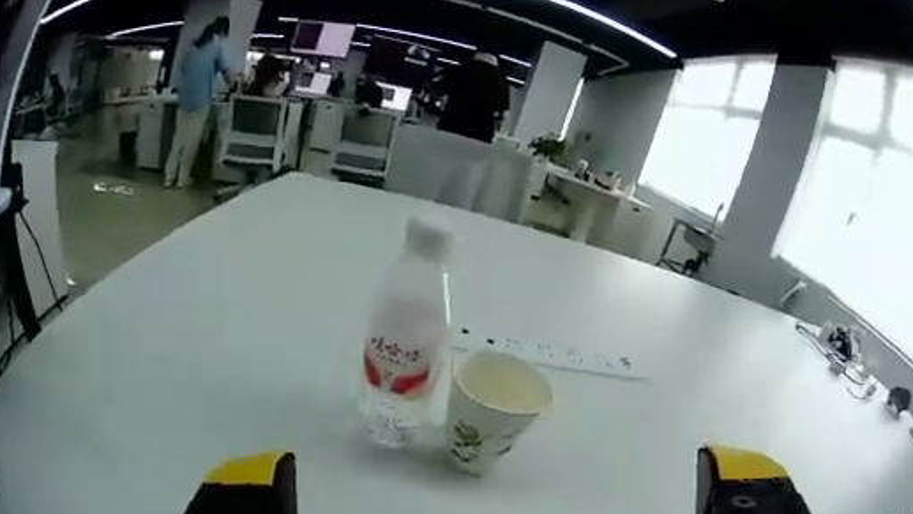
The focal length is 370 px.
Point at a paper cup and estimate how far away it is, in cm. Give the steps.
Pixel: (497, 393)
Edge pixels: (449, 449), (525, 362)
Span in pixels = √((525 − 449)² + (449 − 362)²) = 116 px
Physical span ≈ 8.7 cm
Distance = focal length × physical span / span in pixels = 370 × 8.7 / 116 = 27.7 cm
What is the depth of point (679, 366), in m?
0.532
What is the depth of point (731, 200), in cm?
264.0
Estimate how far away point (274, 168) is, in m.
2.225
